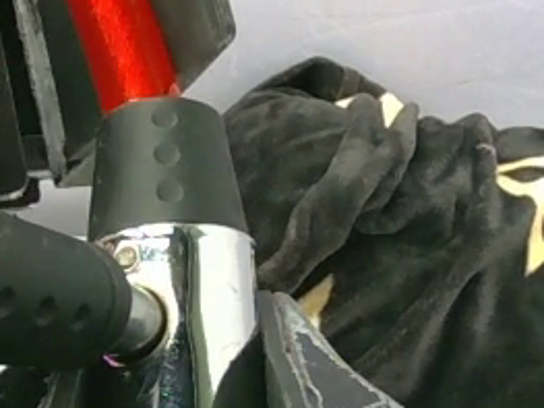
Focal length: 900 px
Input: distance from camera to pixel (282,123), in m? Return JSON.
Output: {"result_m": 0.652}
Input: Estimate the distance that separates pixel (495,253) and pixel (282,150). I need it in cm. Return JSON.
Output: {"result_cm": 17.1}
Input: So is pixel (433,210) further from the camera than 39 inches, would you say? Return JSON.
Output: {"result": false}
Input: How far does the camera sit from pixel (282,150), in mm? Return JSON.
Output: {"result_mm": 619}
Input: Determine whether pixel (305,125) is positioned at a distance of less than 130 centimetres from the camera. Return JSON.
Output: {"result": true}
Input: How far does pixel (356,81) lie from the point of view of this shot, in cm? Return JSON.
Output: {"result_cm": 73.4}
